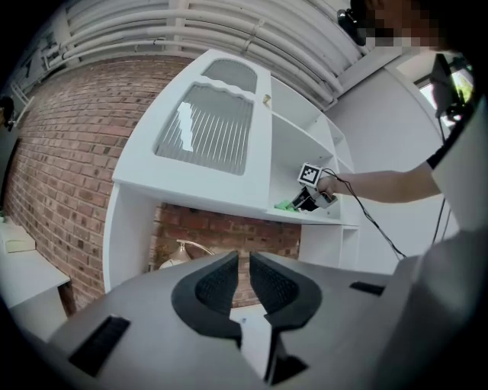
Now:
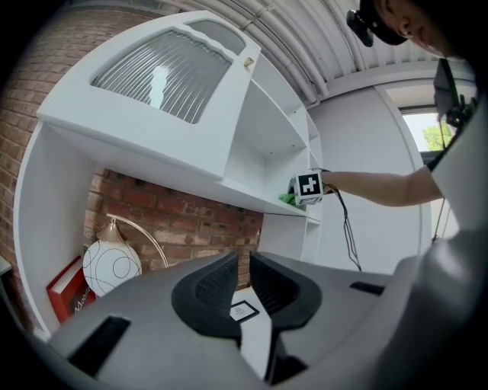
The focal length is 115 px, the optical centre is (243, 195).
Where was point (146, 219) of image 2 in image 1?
[201, 239]
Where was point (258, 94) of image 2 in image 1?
[281, 123]
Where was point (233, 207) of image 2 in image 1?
[272, 222]
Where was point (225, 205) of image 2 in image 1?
[265, 221]
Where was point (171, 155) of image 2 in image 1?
[233, 201]
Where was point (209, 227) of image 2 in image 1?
[252, 241]
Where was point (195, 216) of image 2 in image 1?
[240, 233]
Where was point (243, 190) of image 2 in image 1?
[282, 213]
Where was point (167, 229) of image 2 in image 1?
[218, 246]
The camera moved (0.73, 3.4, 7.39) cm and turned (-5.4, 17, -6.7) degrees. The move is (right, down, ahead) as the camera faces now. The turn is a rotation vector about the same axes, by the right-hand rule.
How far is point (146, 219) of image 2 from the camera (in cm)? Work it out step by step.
Same point in image 1: (201, 239)
Lens distortion: too large to triangulate
Estimated depth ≈ 33.0 cm
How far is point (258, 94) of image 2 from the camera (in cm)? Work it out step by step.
Same point in image 1: (281, 123)
Lens distortion: too large to triangulate
Estimated depth ≈ 29.1 cm
